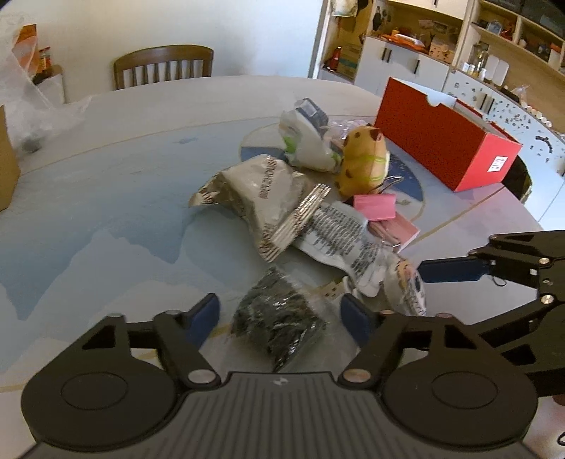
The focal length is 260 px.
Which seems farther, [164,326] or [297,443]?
[164,326]

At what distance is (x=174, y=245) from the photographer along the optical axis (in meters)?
0.20

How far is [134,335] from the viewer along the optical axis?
8.1 cm

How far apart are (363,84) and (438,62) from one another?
35.57 inches

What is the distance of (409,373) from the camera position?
0.184 feet

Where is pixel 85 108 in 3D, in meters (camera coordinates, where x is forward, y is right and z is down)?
(0.376, -0.390, -0.256)

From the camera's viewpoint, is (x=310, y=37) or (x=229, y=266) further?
(x=310, y=37)

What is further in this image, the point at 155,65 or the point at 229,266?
the point at 155,65

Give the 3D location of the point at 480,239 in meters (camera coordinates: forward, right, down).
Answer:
(0.268, 0.256, 0.005)

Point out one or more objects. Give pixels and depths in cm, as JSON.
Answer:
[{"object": "dark packet", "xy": [279, 318], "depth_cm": 13.4}]

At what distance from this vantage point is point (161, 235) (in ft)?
0.65

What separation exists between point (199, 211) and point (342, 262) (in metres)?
0.13

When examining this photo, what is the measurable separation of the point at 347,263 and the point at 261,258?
64mm

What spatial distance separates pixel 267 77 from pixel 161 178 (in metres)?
0.50

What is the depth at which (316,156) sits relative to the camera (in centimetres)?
26.5

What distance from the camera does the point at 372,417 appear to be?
0.145 ft

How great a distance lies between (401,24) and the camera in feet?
6.12

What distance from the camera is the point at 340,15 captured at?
7.222ft
